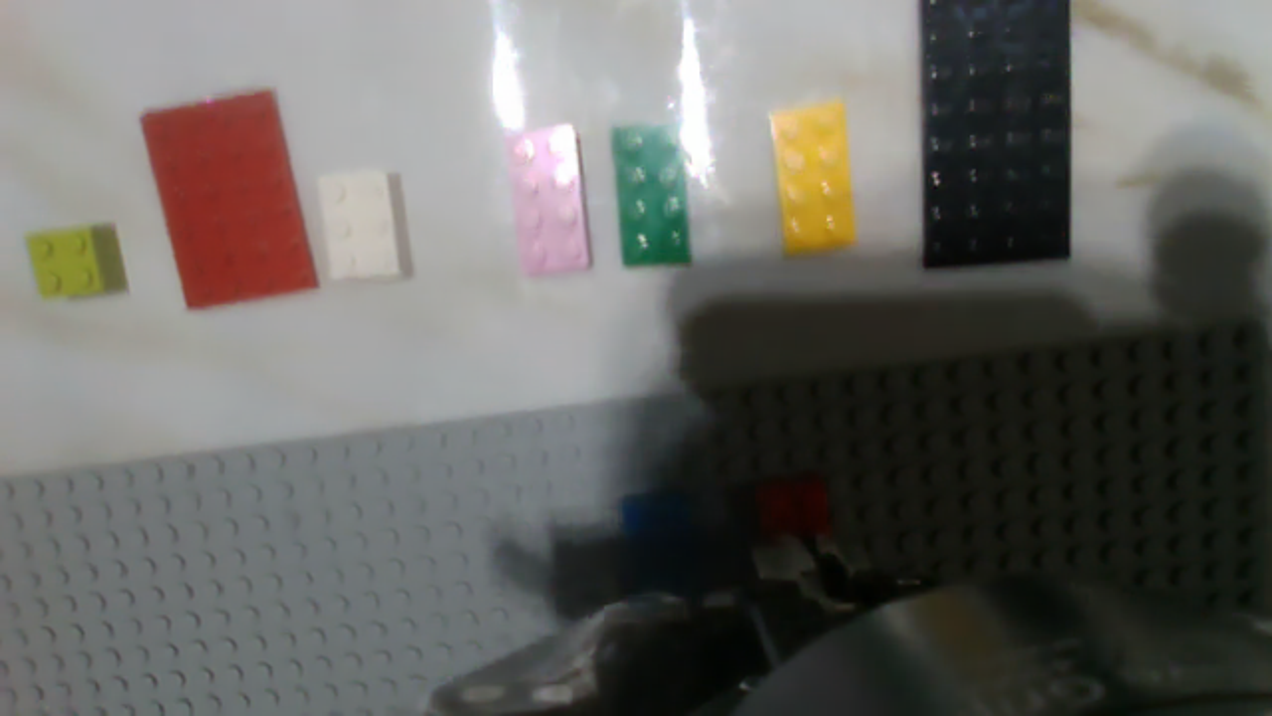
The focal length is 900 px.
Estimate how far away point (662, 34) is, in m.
0.202
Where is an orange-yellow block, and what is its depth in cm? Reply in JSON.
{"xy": [809, 128], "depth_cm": 19.9}
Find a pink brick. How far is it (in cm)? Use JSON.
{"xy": [553, 249], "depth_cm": 20.4}
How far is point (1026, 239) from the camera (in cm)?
20.4
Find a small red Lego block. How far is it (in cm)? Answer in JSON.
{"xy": [213, 140], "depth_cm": 20.8}
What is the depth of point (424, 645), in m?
0.227
